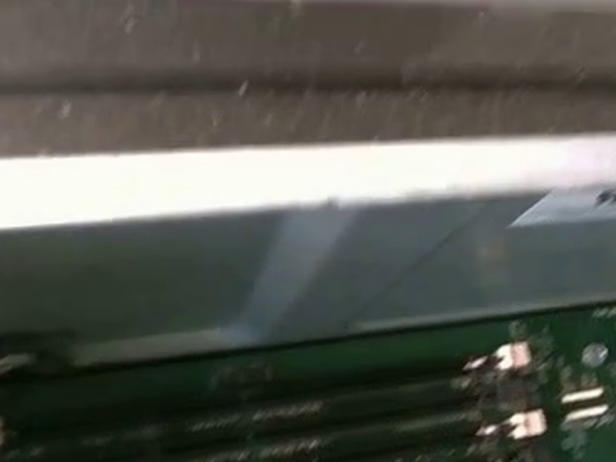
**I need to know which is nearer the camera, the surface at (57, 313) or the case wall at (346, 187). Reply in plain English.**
The nearer to the camera, of the surface at (57, 313) and the case wall at (346, 187), is the case wall at (346, 187).

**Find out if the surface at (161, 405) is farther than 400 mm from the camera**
nope

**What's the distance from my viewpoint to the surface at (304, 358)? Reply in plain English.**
From where the picture was taken, the surface at (304, 358) is about 198 mm away.

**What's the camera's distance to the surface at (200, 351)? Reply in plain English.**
The distance from the camera to the surface at (200, 351) is 194 mm.

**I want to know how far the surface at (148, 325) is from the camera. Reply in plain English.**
The surface at (148, 325) sits 173 mm from the camera.

